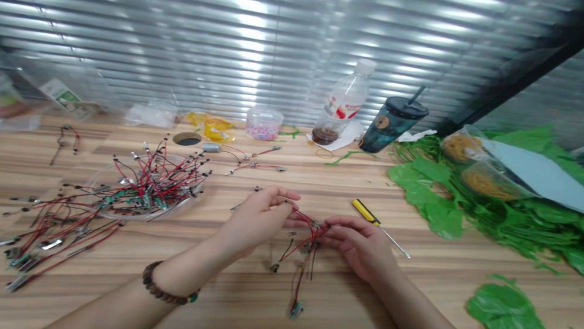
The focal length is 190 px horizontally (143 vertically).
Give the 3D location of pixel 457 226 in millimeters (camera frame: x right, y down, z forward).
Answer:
(315, 158, 353)

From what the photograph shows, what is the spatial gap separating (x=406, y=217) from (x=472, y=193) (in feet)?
0.641

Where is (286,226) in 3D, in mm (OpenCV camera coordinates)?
(-7, 109, 240)

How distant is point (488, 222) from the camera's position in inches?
14.69

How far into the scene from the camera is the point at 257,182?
0.357 m

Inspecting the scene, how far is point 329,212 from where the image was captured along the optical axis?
339mm

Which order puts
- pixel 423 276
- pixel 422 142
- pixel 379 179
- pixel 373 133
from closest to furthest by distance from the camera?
pixel 423 276 < pixel 379 179 < pixel 373 133 < pixel 422 142

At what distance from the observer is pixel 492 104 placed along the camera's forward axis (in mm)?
494

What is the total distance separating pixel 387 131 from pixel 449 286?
38.6cm

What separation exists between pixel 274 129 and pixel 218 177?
203mm

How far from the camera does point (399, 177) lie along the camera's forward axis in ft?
1.405

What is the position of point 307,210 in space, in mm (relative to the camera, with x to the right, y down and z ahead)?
(27, 112, 334)

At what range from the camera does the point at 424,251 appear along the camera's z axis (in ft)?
0.989

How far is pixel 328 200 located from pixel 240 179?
6.97 inches

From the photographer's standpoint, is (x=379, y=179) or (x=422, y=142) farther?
(x=422, y=142)

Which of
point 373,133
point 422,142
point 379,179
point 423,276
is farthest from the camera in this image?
point 422,142

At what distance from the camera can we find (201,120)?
0.460 meters

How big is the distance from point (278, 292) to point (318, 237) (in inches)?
4.08

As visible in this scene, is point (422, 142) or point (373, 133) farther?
point (422, 142)

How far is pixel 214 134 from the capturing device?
0.425m

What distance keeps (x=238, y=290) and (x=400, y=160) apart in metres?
0.506

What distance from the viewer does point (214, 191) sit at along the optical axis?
1.069 feet
